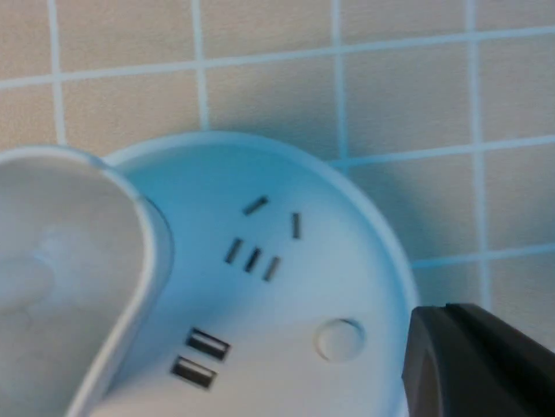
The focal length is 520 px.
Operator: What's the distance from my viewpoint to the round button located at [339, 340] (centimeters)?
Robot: 15.2 cm.
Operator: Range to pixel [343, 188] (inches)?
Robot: 6.1 in.
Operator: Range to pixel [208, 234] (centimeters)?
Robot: 14.7 cm.
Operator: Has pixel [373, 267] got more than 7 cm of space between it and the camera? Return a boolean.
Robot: True
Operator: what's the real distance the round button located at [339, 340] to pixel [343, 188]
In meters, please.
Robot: 0.044 m.
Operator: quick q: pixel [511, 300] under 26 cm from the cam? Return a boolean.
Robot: True
